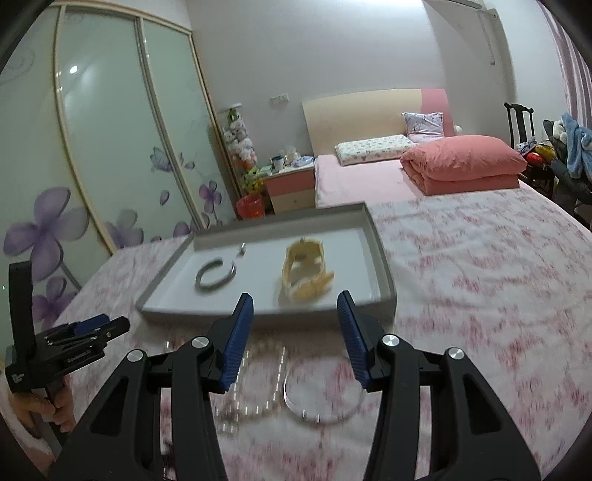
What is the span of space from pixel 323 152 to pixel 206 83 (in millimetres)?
1444

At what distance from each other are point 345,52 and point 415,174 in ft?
4.777

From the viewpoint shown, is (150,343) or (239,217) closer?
(150,343)

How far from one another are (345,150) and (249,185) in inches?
37.26

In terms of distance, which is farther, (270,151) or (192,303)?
(270,151)

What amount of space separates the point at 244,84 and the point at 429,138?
1.808 meters

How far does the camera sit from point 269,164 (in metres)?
2.210

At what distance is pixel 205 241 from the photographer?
41.8cm

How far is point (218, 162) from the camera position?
2.061m

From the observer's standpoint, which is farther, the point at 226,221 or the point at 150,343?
the point at 226,221

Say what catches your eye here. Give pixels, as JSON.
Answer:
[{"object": "thin silver hoop", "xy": [322, 403]}, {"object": "pearl strand", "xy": [259, 385]}]

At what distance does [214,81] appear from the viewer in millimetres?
1813

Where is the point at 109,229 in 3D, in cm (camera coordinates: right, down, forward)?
(-93.0, -5.2, 86.0)

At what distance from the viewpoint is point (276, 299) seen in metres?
0.263

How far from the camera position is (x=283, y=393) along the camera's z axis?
0.162m

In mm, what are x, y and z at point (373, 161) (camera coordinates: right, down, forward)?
(607, -612, 1637)

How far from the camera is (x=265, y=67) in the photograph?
1729 millimetres

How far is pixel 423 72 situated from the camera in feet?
5.053
